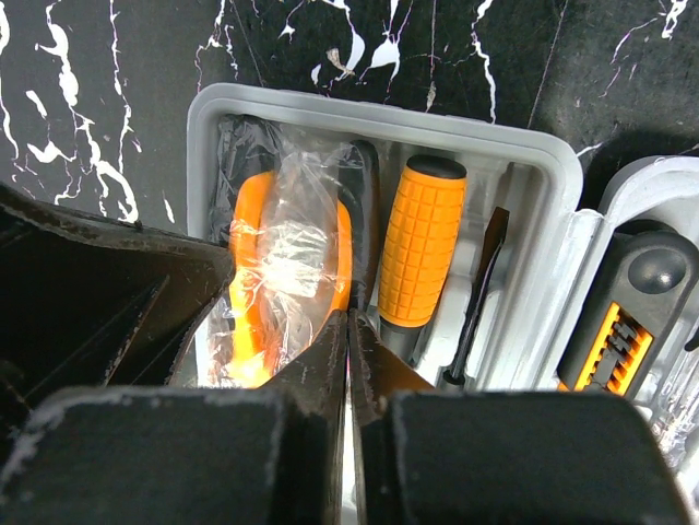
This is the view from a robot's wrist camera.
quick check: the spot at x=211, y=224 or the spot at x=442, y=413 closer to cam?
spot at x=442, y=413
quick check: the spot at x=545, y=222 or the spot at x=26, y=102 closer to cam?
spot at x=545, y=222
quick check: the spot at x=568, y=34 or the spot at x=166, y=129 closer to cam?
spot at x=568, y=34
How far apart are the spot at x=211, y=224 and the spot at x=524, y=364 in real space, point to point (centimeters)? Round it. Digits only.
12
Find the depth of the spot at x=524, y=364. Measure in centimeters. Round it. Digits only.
14
